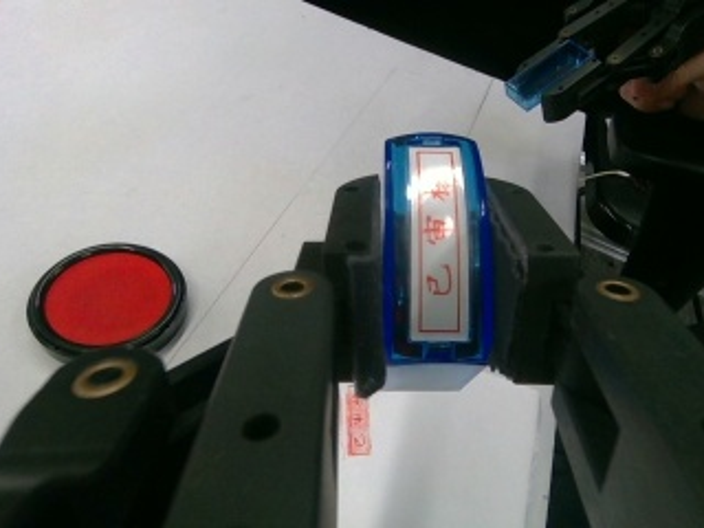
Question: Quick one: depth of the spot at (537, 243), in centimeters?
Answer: 8 cm or so.

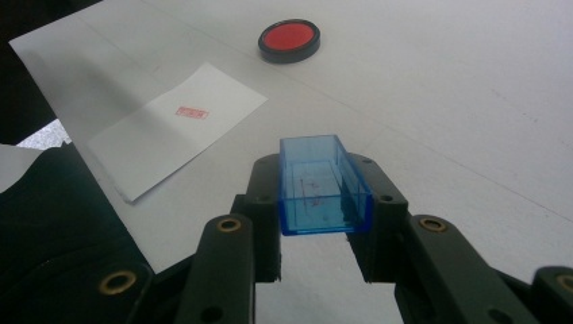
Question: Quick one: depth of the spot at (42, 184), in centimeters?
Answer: 28 cm or so.

